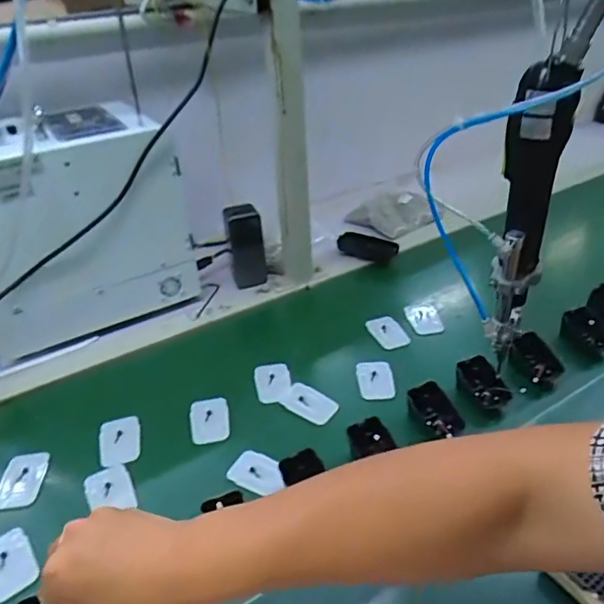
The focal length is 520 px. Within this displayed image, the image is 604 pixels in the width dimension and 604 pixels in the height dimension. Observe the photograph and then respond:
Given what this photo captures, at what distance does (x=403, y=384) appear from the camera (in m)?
0.700

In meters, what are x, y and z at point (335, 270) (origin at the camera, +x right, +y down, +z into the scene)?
(0.058, -0.054, 0.914)

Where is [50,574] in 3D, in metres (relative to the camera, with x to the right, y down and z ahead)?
(-0.166, 0.180, 0.341)

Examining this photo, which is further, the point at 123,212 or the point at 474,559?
the point at 123,212

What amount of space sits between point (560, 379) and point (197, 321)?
1.704 ft

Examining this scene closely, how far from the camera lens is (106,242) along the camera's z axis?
74.0 centimetres

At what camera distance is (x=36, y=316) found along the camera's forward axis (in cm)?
73.5

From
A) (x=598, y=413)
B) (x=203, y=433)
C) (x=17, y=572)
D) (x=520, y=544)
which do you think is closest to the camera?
(x=520, y=544)

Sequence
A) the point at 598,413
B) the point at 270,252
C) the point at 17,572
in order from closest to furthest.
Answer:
the point at 17,572 → the point at 598,413 → the point at 270,252

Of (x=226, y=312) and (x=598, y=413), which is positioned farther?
(x=226, y=312)

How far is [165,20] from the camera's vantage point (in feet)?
2.745

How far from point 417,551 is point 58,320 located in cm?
61.4

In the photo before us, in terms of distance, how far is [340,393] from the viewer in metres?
0.661

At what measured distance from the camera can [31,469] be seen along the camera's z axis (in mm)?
585

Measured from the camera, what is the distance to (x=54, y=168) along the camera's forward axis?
64.2cm

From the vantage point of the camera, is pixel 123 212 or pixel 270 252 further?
pixel 270 252

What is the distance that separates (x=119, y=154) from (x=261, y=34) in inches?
9.48

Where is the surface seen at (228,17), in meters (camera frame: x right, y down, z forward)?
(-0.099, -0.381, 0.704)

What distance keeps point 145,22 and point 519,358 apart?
2.434 feet

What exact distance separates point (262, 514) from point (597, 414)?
523 mm

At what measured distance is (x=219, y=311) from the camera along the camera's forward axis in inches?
32.53

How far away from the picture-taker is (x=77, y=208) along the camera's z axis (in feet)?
2.222

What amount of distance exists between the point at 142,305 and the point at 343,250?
0.369 m
